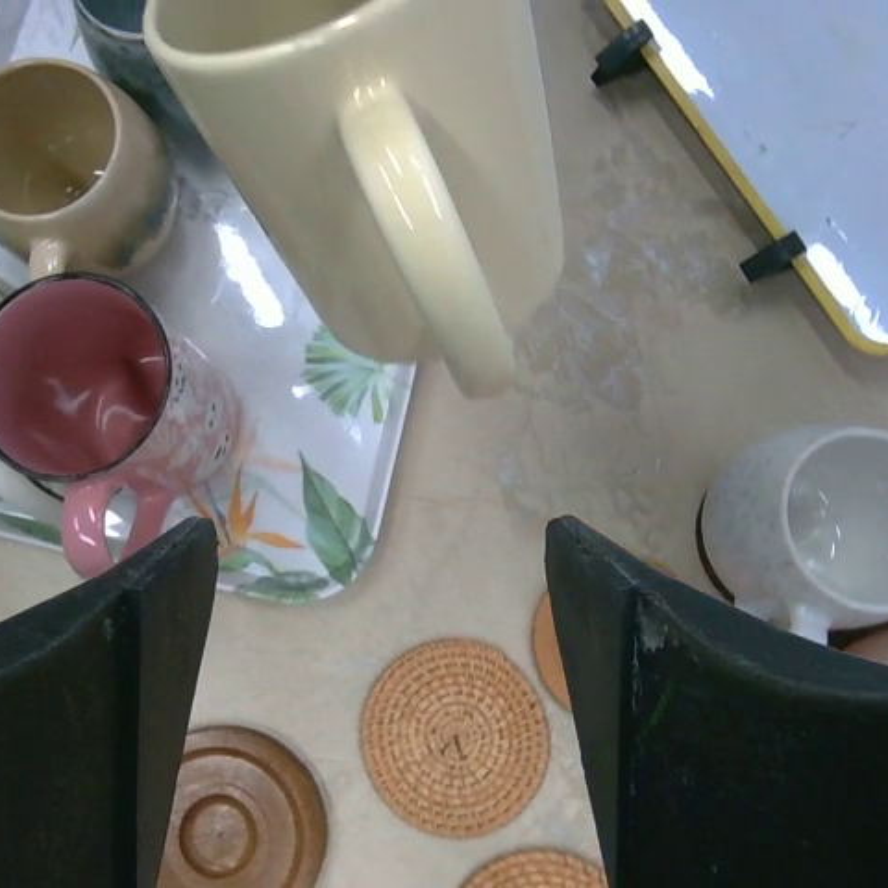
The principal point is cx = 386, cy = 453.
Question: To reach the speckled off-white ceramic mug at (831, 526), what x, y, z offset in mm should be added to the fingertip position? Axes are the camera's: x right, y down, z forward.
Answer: [236, 22, 230]

